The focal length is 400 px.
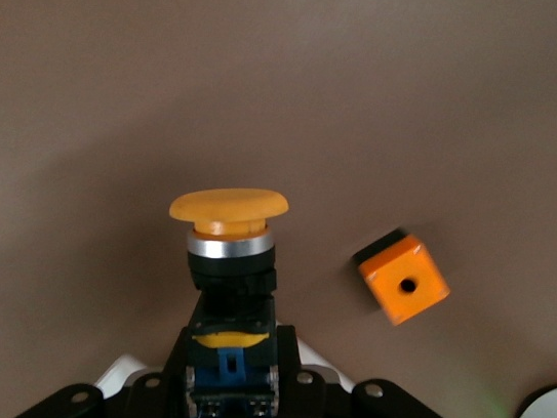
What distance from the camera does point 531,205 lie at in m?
0.521

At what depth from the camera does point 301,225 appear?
508 millimetres

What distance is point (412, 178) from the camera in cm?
50.0

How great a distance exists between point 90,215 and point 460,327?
521 mm

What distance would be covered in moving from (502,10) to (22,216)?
619mm

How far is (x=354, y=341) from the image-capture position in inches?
22.17

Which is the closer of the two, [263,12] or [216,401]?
[216,401]

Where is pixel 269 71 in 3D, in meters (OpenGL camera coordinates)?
(-0.011, 0.158, -0.451)

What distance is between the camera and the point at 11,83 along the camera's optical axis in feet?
1.429

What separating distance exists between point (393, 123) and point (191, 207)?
39.4 cm

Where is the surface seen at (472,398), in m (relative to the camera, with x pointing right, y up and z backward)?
(0.291, -0.284, -0.606)

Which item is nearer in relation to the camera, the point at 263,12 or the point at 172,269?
the point at 263,12

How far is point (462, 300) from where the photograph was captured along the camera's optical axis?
556 millimetres

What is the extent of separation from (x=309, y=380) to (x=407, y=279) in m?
0.385

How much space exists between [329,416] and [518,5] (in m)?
0.513

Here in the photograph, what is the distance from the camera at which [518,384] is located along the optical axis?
0.604 m

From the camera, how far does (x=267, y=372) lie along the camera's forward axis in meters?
0.128

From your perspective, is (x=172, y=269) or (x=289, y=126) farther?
(x=172, y=269)

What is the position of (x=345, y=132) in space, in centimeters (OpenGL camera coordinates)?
(8.0, 9.2, -47.8)

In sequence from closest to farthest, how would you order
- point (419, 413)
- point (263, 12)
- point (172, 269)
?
point (419, 413) < point (263, 12) < point (172, 269)

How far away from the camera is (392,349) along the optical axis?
0.571m

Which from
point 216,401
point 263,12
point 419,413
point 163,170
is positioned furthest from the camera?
point 163,170

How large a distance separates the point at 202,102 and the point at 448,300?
1.376 feet
